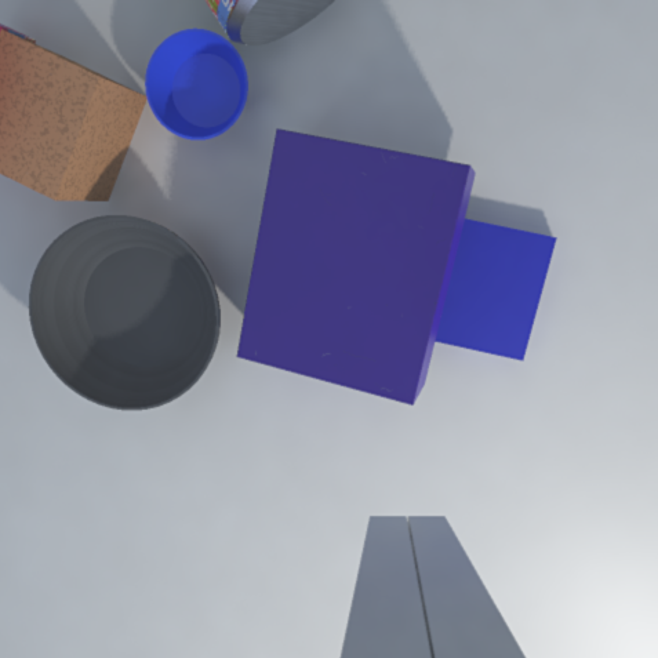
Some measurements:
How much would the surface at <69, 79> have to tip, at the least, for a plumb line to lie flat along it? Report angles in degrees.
90°
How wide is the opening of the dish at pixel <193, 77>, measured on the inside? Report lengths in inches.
1.9 inches
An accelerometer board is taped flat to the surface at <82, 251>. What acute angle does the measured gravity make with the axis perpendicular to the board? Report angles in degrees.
50°
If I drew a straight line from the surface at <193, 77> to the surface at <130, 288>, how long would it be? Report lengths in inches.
4.5 inches
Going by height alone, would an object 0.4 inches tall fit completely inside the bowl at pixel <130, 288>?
Yes
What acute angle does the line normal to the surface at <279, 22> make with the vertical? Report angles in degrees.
90°
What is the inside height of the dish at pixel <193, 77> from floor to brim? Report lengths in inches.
0.6 inches
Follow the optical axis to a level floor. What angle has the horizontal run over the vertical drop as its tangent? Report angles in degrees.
13°
